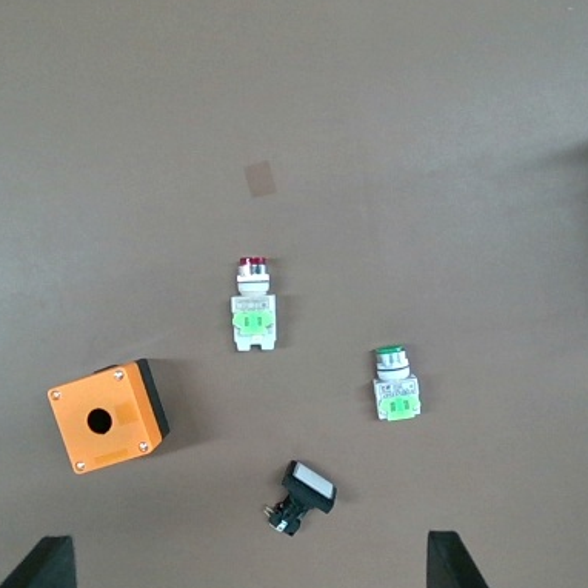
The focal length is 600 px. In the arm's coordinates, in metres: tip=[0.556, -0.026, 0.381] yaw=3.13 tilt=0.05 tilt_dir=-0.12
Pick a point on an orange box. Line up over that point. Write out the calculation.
Orange box: pixel (111, 419)
Going straight down, the gripper lands at: (304, 355)
Gap right in the image: about -0.163 m
Gap up in the image: about -0.047 m
Image right, in the arm's axes = (cos(yaw), sin(yaw)) = (cos(3.13), sin(3.13)) = (-1.000, 0.012)
Image up, in the arm's axes = (-sin(yaw), cos(yaw)) = (-0.012, -1.000)
Move = gap right * image right + gap up * image up = -0.163 * (-1.000, 0.012) + (-0.047) * (-0.012, -1.000) = (0.164, 0.045) m
Goal = tip + move = (0.556, -0.026) + (0.164, 0.045) = (0.720, 0.019) m
Distance to move = sqrt(0.164^2 + 0.045^2) = 0.170 m
Lined up to begin with (within 0.02 m)? 0.170 >= 0.02, so no
